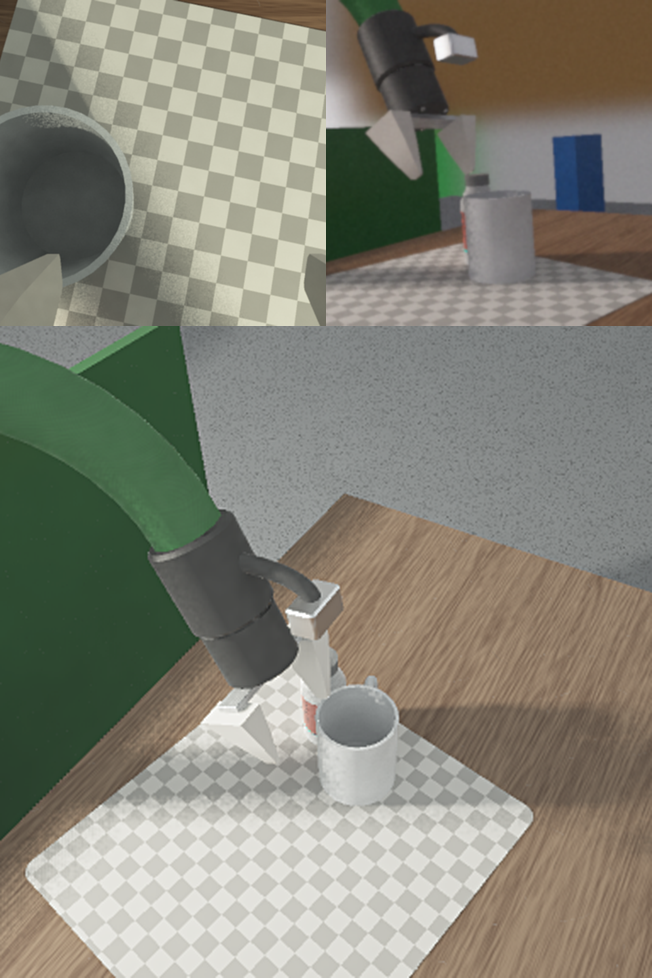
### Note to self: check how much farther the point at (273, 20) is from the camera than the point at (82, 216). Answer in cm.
About 3.8 centimetres

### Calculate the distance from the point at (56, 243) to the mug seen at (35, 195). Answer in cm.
About 3.3 centimetres

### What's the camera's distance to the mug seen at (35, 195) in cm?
About 22.0 centimetres

